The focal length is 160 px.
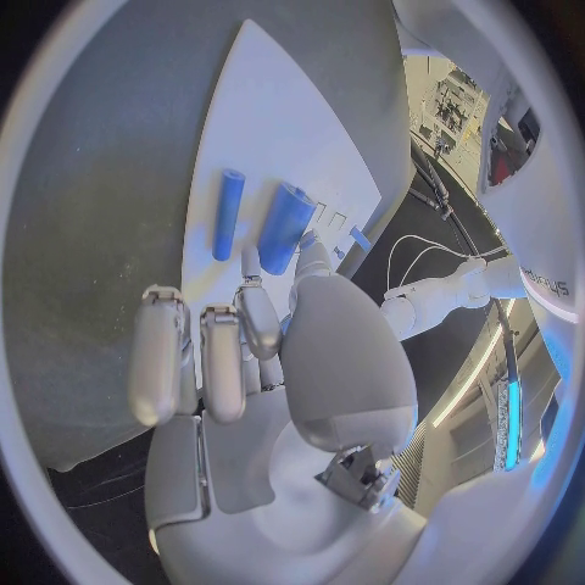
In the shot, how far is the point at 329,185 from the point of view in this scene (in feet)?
0.55

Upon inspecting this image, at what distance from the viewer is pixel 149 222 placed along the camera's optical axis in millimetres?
74

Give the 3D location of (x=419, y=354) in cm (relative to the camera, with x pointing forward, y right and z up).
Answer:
(76.2, 79.4, -29.6)

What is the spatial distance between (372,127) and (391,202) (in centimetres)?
38.5

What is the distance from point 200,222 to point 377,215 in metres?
0.44

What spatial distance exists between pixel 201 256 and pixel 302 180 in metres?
0.10

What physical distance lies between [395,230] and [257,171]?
0.76 metres

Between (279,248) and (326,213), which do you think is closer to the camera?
(279,248)

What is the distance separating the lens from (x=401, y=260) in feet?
2.08

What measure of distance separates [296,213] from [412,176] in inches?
26.61

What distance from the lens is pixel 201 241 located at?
108 millimetres

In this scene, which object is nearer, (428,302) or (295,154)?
(295,154)

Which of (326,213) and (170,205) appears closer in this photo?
(170,205)

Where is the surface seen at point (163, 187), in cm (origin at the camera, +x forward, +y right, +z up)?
(6.9, -6.8, 4.7)

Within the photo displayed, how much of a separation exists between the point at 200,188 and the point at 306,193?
10.3cm

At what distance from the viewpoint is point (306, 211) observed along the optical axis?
0.12 m

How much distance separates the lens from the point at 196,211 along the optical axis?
0.09 metres

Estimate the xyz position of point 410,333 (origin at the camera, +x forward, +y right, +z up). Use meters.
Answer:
(0.356, 0.326, -0.087)

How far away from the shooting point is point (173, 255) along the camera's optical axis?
99mm

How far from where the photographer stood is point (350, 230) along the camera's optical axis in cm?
29.4

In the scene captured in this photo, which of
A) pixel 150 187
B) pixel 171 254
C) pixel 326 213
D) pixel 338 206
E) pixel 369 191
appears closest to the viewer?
pixel 150 187

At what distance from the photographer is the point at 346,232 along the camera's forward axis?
0.934ft

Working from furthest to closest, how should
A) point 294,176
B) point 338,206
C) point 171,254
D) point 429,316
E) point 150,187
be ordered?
point 429,316 → point 338,206 → point 294,176 → point 171,254 → point 150,187
